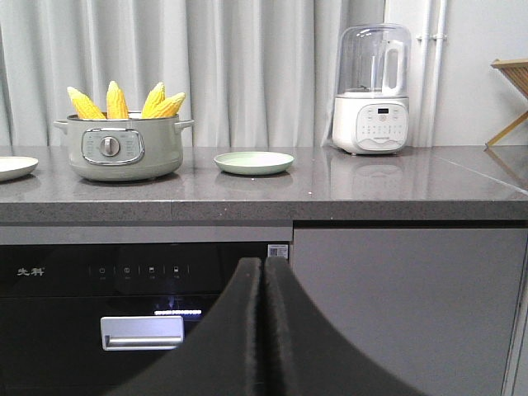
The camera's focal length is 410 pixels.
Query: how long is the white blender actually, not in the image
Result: 0.365 metres
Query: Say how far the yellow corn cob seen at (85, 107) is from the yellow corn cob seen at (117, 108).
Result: 0.079 metres
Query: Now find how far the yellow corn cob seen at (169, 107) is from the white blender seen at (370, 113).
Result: 0.565 metres
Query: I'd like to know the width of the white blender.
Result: 0.216 metres
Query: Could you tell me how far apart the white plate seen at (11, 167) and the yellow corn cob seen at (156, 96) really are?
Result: 0.380 metres
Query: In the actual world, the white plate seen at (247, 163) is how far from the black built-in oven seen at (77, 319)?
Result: 0.515 metres
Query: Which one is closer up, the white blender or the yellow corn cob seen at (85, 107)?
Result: the yellow corn cob
